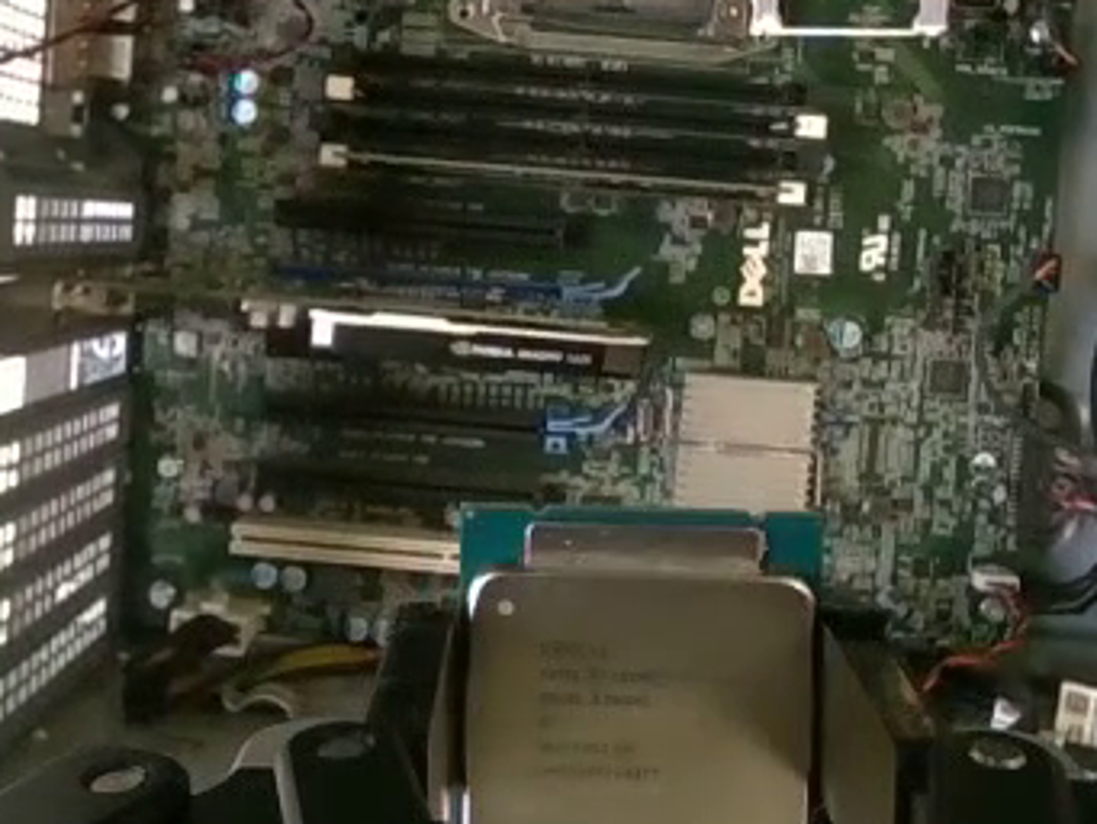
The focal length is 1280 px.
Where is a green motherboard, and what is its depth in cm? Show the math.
Location: (596, 85)
Endpoints: (125, 120), (1057, 170)
Span in pixels = √((1057 - 125)² + (170 - 120)²) = 933 px
Real span ≈ 29.4 cm
Depth = focal length × real span / span in pixels = 1280 × 29.4 / 933 = 40.3 cm
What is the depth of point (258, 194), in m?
0.402
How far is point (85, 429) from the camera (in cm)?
36.8
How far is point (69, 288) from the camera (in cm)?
34.1
